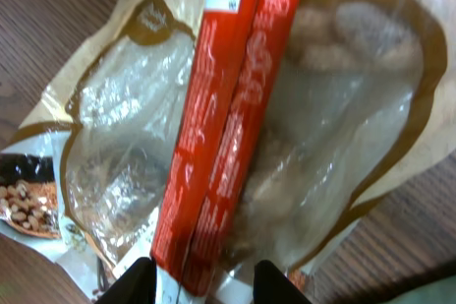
up-down alignment to the packet @ (x=401, y=66), tool frame (millimetres; count down as positive):
-57
axial distance tip to the packet @ (x=401, y=66) (millimetres):
22
end effector lateral offset to the packet @ (x=401, y=66) (millimetres; use signs: + is right):
56
